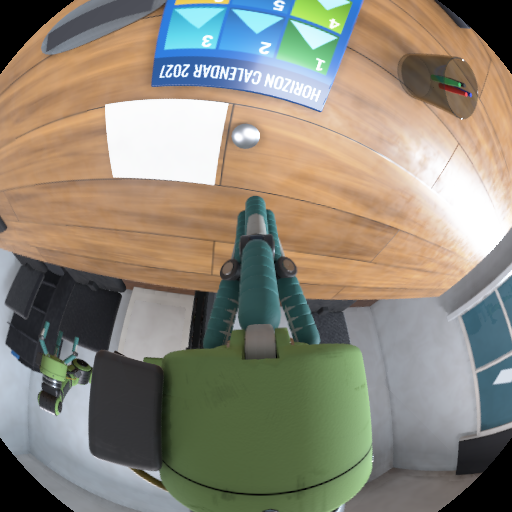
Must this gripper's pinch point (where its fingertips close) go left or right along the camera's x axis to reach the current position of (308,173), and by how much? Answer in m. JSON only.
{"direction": "right", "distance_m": 0.088}

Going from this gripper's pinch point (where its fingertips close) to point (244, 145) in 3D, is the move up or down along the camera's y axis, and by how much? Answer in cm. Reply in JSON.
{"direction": "up", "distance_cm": 13.4}

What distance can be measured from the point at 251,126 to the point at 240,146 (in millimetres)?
35

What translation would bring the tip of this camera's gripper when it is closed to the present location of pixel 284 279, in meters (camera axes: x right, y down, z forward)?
(0.016, 0.038, -0.028)

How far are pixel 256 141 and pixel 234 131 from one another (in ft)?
0.115

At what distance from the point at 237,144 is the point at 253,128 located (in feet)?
0.110

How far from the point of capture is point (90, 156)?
216mm

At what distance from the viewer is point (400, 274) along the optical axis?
1.864ft

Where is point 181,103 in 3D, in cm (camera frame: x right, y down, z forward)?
(-10.3, -21.0, 18.6)

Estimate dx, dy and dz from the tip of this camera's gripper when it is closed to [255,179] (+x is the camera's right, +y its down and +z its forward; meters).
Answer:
(-0.001, -0.103, 0.167)

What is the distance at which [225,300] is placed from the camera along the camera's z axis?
0.320 ft

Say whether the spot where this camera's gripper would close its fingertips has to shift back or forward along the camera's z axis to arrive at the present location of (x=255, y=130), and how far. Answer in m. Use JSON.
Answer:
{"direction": "forward", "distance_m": 0.093}

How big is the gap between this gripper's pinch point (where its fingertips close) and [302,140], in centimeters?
20.0

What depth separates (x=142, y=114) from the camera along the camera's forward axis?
18.6 centimetres

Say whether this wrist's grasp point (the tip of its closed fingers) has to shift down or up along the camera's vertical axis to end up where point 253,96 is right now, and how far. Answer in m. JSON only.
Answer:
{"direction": "up", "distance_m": 0.189}

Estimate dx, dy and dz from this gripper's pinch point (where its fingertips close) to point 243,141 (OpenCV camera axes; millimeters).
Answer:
(-18, -138, 104)

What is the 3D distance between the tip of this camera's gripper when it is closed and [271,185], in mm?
203

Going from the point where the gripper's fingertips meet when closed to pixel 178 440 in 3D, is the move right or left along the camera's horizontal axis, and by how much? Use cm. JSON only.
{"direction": "left", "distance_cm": 2.0}

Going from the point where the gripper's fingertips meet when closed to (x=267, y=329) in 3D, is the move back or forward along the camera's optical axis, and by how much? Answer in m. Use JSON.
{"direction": "back", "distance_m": 0.080}

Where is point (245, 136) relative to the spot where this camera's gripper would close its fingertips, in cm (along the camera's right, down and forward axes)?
(-1.5, -14.3, 9.8)
